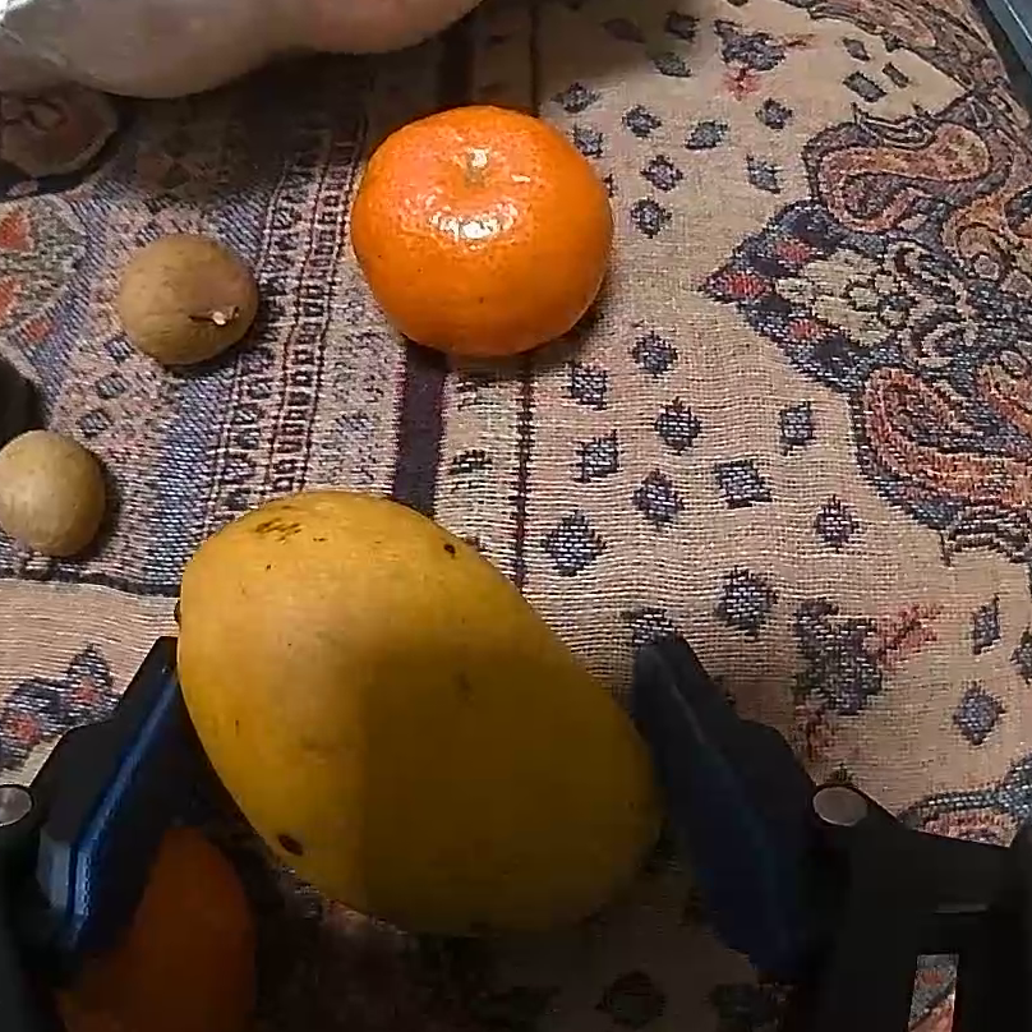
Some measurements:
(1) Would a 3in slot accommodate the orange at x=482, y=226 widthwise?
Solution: yes
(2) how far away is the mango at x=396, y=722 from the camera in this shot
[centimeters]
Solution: Maybe 8.7cm.
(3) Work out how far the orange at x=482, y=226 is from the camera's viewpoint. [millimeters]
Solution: It's about 121mm away.
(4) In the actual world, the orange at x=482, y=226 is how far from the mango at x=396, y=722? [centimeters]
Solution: 7.6cm or so.
